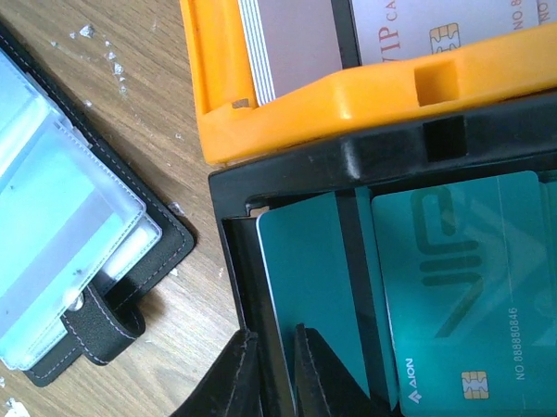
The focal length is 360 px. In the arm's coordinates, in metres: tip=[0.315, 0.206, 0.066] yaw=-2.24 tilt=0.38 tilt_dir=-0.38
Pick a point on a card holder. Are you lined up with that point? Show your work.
Card holder: pixel (107, 323)
Going straight down, the gripper lands at: (276, 348)
Offset right in the image ≈ -0.071 m
Offset up in the image ≈ -0.010 m (as if seen from straight overhead; perspective puts the point's pixel above the landing spot)
Image right, in the arm's axes = (cos(yaw), sin(yaw)) = (cos(-2.24), sin(-2.24)) = (-0.620, -0.784)
Image up, in the arm's axes = (-sin(yaw), cos(yaw)) = (0.784, -0.620)
Move = offset right * image right + offset up * image up = -0.071 * (-0.620, -0.784) + (-0.010) * (0.784, -0.620) = (0.036, 0.062) m
New position = tip + move = (0.315, 0.206) + (0.036, 0.062) = (0.351, 0.268) m
Distance to move = sqrt(0.036^2 + 0.062^2) = 0.072 m
Lined up (within 0.02 m)? 0.072 >= 0.02, so no
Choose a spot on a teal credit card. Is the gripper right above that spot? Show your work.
Teal credit card: pixel (472, 296)
Going straight down, the gripper lands at: (276, 348)
Offset right in the image ≈ 0.065 m
Offset up in the image ≈ 0.004 m
Image right, in the arm's axes = (cos(yaw), sin(yaw)) = (cos(-2.24), sin(-2.24)) = (-0.620, -0.784)
Image up, in the arm's axes = (-sin(yaw), cos(yaw)) = (0.784, -0.620)
Move = offset right * image right + offset up * image up = 0.065 * (-0.620, -0.784) + 0.004 * (0.784, -0.620) = (-0.037, -0.053) m
New position = tip + move = (0.315, 0.206) + (-0.037, -0.053) = (0.278, 0.153) m
Distance to move = sqrt((-0.037)^2 + (-0.053)^2) = 0.065 m
Lined up (within 0.02 m)? 0.065 >= 0.02, so no
